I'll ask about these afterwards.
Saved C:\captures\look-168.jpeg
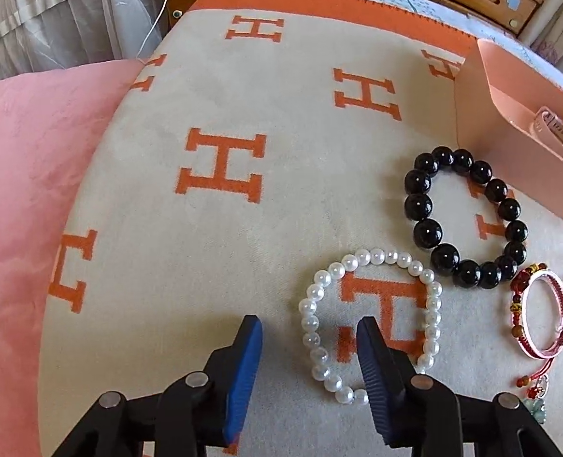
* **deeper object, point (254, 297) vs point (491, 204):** point (491, 204)
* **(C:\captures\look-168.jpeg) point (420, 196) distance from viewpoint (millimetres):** 141
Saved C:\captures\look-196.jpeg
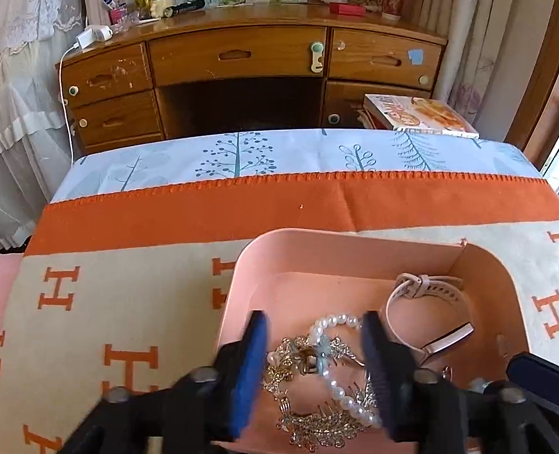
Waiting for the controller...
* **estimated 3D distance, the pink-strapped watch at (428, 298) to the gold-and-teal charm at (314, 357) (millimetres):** 97
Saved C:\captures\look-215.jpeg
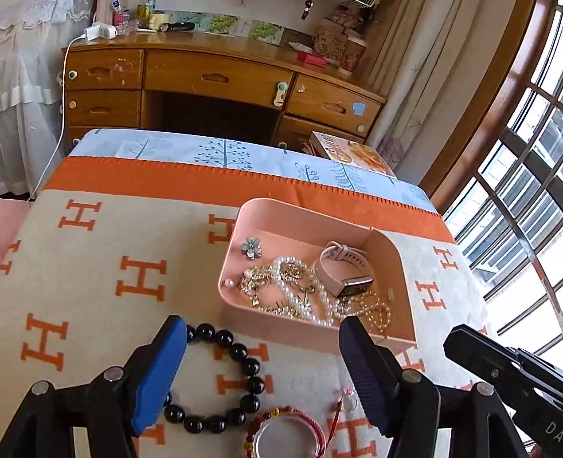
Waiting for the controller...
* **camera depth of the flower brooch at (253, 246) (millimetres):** 268
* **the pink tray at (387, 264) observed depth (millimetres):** 286
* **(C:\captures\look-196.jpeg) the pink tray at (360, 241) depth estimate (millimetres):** 180
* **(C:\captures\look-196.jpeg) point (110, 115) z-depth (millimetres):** 805
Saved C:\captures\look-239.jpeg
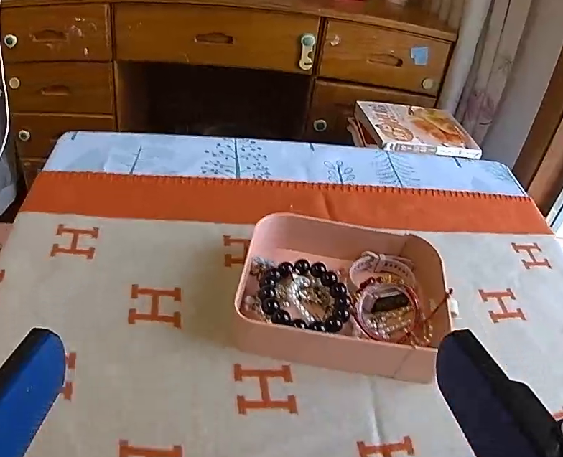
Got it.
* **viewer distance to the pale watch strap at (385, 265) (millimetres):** 432
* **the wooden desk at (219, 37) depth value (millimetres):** 965
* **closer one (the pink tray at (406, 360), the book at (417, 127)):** pink tray
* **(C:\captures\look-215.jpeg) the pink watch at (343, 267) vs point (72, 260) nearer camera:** point (72, 260)
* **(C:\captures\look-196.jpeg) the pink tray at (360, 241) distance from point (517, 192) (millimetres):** 262
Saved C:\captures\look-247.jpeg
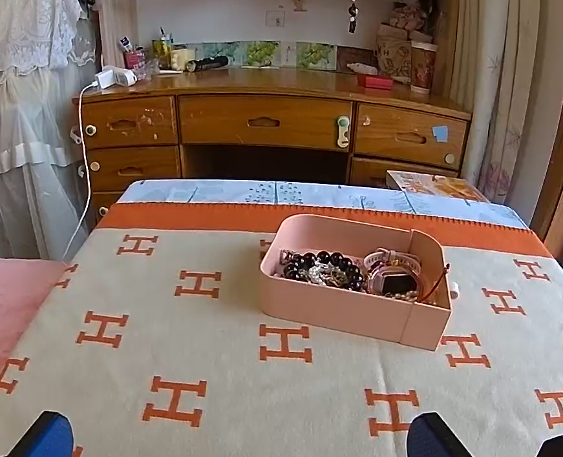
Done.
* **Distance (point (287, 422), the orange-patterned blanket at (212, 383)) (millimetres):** 71
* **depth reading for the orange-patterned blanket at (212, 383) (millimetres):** 299
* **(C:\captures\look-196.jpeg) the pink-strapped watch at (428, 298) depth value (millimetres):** 192
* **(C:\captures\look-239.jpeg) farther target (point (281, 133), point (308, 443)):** point (281, 133)
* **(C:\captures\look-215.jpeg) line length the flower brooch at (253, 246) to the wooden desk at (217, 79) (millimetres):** 752
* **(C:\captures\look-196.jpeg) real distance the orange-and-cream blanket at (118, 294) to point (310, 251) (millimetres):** 153
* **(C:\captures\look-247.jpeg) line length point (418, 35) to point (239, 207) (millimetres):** 1169
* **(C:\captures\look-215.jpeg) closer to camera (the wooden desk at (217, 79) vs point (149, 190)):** point (149, 190)
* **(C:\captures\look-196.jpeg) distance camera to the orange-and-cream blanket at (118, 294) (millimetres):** 206
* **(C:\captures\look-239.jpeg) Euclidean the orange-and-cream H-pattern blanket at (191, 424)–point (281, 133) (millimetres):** 1230
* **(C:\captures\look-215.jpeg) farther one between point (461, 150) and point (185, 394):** point (461, 150)
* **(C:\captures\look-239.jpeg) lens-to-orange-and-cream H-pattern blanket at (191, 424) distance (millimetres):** 300
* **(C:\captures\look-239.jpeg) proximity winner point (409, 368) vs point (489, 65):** point (409, 368)
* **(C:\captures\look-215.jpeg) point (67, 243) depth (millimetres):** 214
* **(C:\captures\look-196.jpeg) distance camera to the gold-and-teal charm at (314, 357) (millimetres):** 159
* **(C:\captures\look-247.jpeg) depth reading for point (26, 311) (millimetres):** 537
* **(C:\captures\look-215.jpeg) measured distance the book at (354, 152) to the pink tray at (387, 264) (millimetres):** 598
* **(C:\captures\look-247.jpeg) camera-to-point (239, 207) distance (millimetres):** 567
